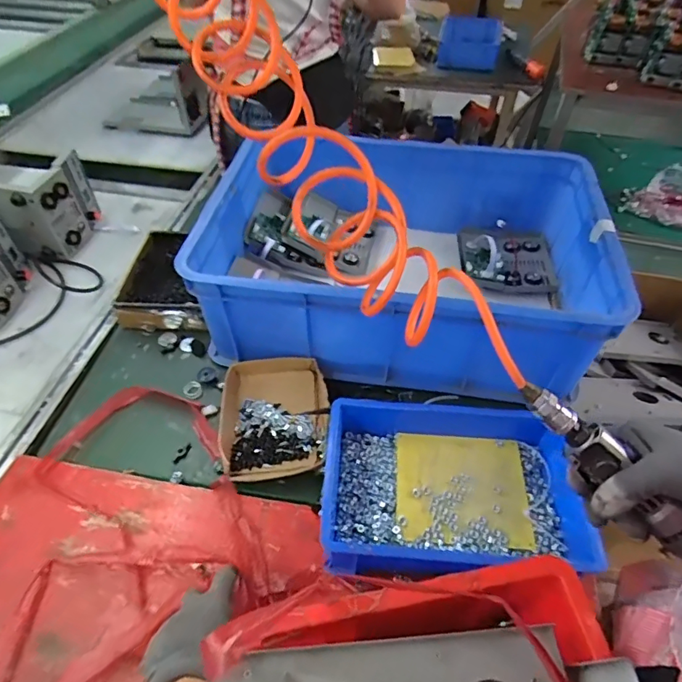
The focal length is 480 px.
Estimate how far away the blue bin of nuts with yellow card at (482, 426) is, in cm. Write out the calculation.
Edge pixels: (320, 526), (600, 533)
Actual size: about 34.7 cm
Size in the image = sqrt((600 - 320)^2 + (533 - 526)^2) = 280 px
Distance from the camera = focal length * actual size / size in the image = 480 * 34.7 / 280 = 59.5 cm
